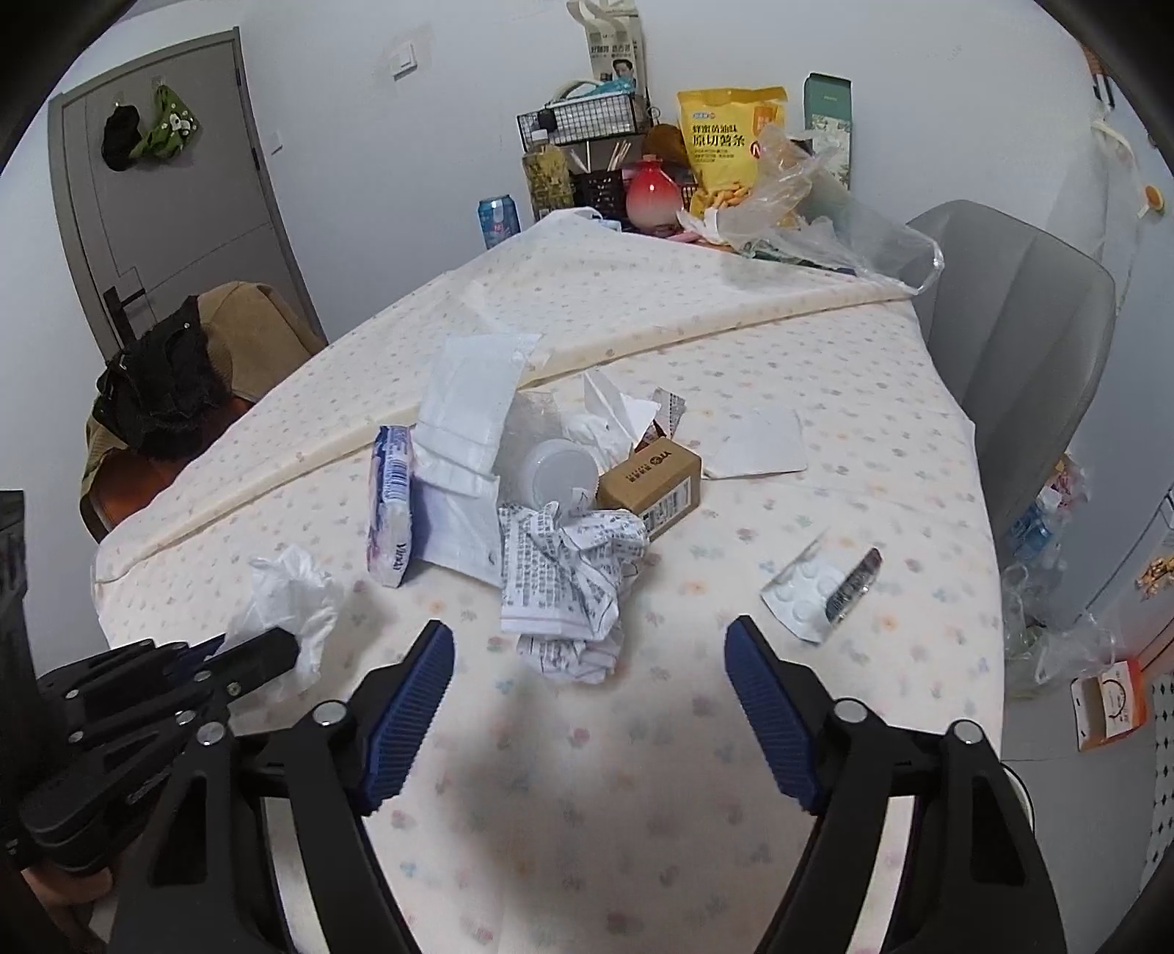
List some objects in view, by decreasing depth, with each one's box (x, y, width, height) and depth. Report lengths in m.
1. red vase: [627, 156, 56, 78]; 0.646 m
2. blue drink can: [478, 195, 43, 55]; 0.635 m
3. small brown cardboard box: [597, 437, 104, 102]; 0.196 m
4. pill blister pack: [760, 539, 87, 106]; 0.179 m

